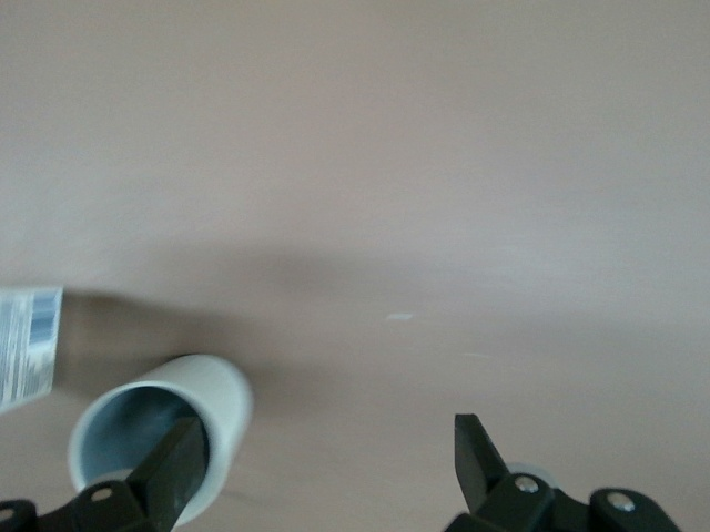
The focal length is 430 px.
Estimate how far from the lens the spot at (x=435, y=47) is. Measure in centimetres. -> 34.3
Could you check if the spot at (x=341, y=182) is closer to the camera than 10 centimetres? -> no
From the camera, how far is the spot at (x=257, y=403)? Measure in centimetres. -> 33.6
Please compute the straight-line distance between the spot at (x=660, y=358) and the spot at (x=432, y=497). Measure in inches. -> 8.8
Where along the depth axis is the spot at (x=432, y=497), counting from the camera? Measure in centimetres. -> 34.4
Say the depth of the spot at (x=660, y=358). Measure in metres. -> 0.355
